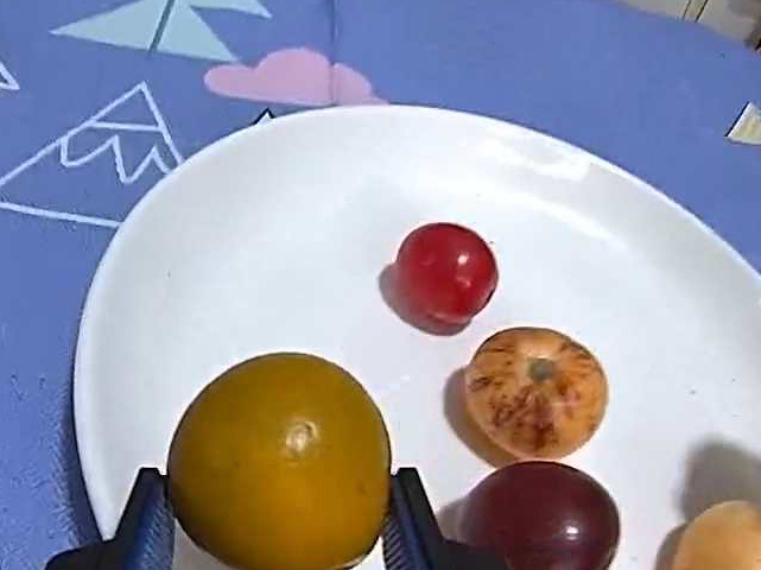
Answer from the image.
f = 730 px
Should the camera swing right or left to carry the tan round fruit @ column 533, row 382 away from the centre of the view? left
After applying np.flipud to the image, which would appear lower, the tan round fruit @ column 533, row 382 or the red tomato @ column 448, row 271? the red tomato
